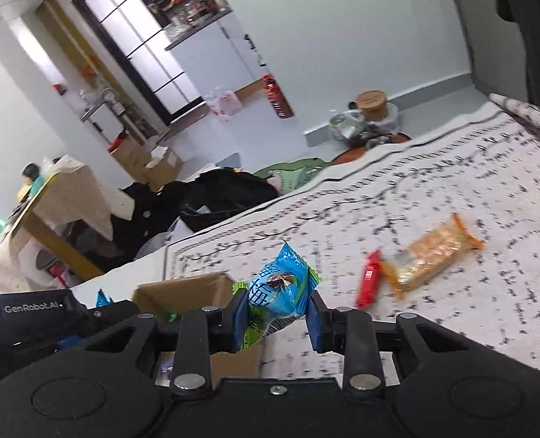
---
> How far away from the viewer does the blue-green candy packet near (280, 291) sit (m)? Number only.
0.124
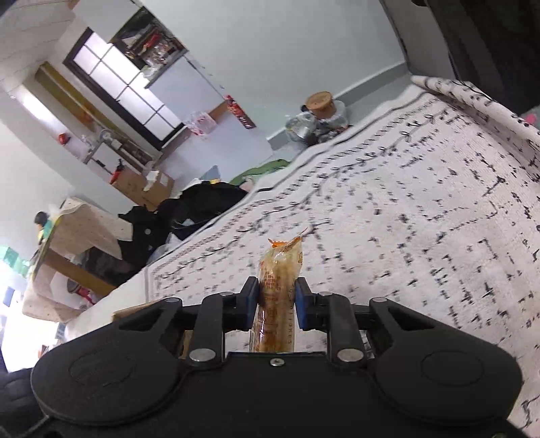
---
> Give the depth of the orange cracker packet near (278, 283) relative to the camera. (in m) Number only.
0.126
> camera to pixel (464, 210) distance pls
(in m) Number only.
0.185
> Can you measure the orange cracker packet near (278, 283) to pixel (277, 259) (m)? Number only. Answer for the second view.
0.013
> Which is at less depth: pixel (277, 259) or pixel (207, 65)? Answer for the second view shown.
pixel (277, 259)
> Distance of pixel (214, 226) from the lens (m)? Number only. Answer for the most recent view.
0.421
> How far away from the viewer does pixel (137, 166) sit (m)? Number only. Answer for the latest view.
2.600
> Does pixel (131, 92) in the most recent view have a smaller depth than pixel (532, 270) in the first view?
no
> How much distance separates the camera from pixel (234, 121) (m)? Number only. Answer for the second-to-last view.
2.094
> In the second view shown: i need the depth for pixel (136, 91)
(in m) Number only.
2.273
